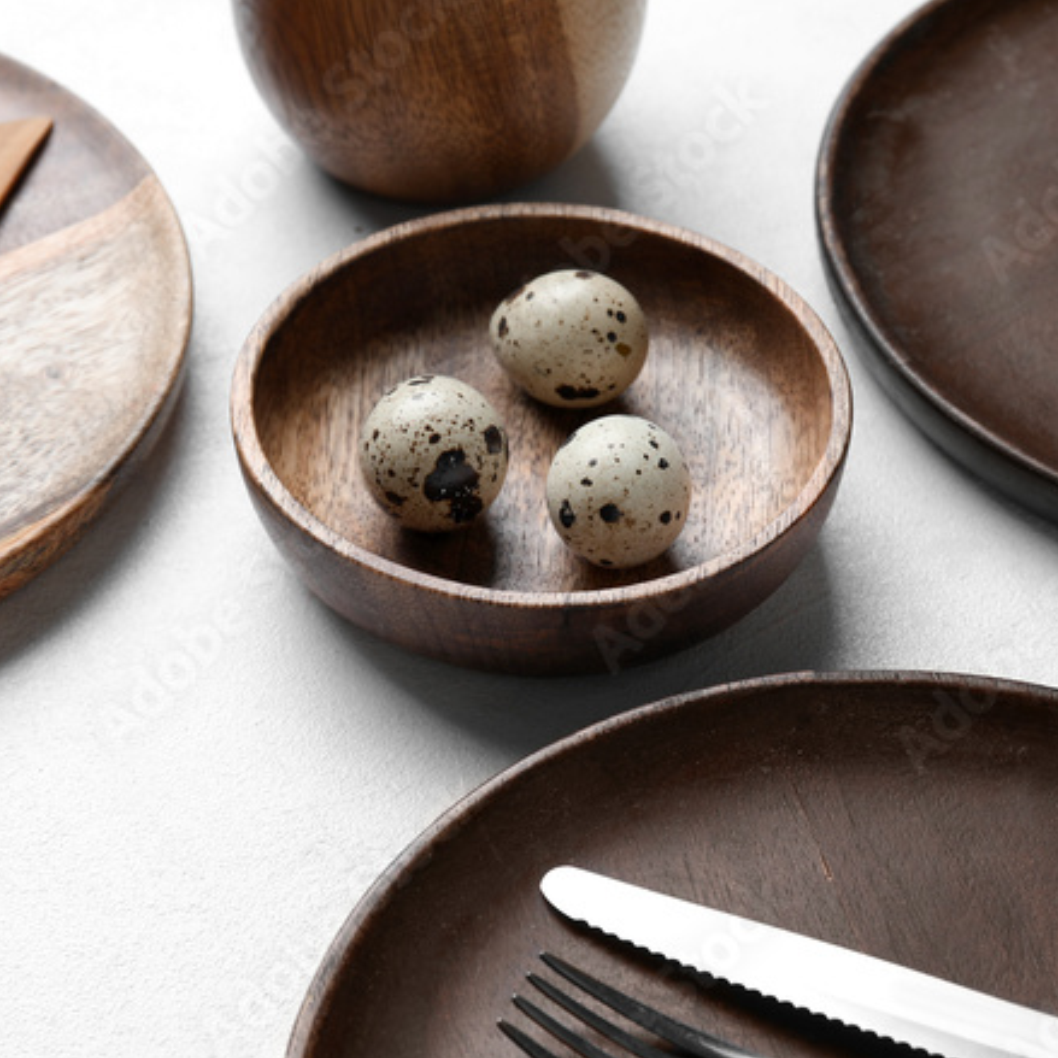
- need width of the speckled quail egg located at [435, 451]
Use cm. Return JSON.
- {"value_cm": 2.7}
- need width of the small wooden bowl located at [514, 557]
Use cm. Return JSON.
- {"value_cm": 12.5}
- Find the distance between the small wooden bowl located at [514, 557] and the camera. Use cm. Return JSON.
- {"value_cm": 48.1}
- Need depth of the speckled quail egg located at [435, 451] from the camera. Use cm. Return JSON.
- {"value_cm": 46.2}
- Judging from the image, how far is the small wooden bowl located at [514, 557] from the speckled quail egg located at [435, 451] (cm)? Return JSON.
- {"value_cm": 3.1}
